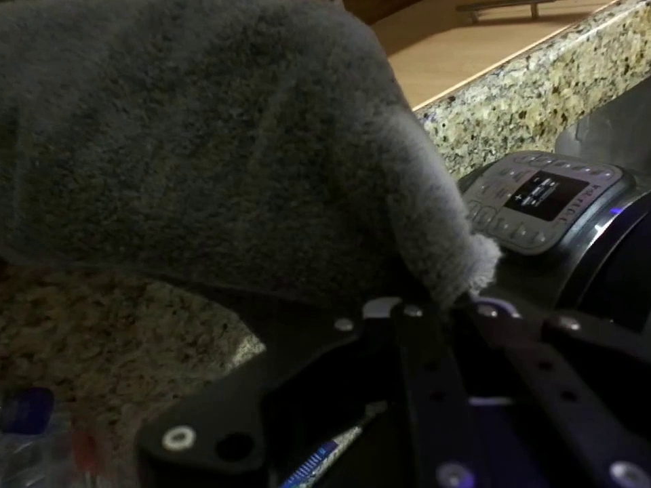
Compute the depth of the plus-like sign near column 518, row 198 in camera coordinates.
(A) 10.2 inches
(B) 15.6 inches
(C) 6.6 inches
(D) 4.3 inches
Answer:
(B) 15.6 inches
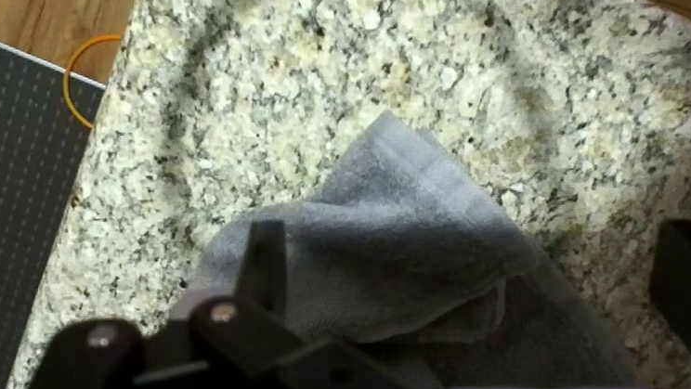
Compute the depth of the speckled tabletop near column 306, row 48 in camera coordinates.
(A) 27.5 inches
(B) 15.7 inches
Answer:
(B) 15.7 inches
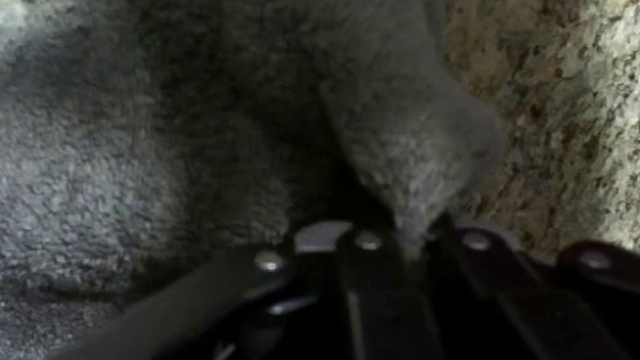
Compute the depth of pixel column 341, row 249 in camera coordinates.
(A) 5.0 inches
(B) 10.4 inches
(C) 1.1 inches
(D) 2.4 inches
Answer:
(A) 5.0 inches
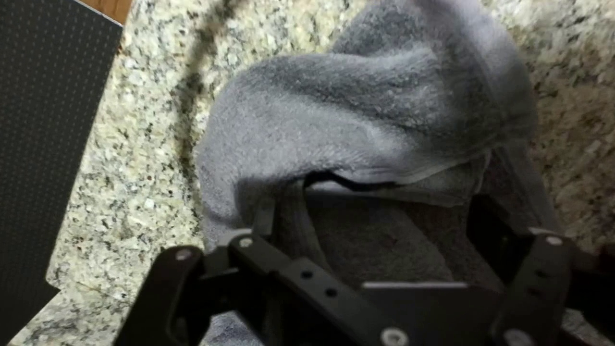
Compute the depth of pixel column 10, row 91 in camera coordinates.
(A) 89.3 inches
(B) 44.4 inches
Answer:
(B) 44.4 inches
